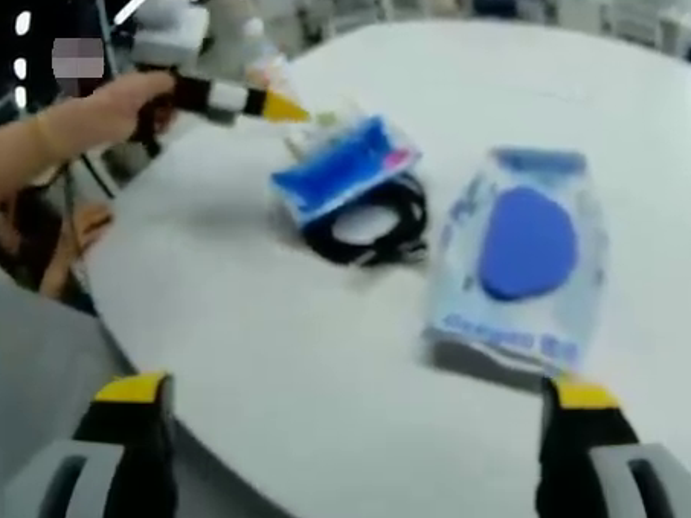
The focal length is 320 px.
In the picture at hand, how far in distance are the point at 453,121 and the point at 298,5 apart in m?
3.353

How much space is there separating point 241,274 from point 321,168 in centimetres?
12.5

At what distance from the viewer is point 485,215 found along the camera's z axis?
250 mm

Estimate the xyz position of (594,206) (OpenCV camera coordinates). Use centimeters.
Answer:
(20.5, -4.0, 20.8)

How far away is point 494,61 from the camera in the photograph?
0.489 metres

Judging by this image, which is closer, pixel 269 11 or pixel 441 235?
pixel 441 235

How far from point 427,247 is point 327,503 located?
193 mm

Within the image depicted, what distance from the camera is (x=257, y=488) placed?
16.4 centimetres

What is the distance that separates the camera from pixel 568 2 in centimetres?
156.1

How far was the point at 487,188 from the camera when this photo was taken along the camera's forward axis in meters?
0.263

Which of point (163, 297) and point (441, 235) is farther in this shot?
point (163, 297)

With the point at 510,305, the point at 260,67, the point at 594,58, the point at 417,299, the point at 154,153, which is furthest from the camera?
the point at 154,153

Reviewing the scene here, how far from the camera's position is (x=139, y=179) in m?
0.533

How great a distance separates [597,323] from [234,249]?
319mm

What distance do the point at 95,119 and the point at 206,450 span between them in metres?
0.282

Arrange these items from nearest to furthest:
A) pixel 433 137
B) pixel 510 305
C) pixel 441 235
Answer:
1. pixel 510 305
2. pixel 441 235
3. pixel 433 137

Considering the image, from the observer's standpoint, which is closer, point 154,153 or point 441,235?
point 441,235

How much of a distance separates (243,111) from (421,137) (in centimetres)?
20.7

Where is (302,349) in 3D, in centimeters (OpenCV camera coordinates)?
(-3.0, 6.5, 22.4)

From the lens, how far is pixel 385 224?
28.1 centimetres

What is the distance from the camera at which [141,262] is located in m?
0.347

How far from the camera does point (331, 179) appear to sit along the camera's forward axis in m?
0.304

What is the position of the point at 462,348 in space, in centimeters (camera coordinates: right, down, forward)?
(7.5, 5.8, 19.5)
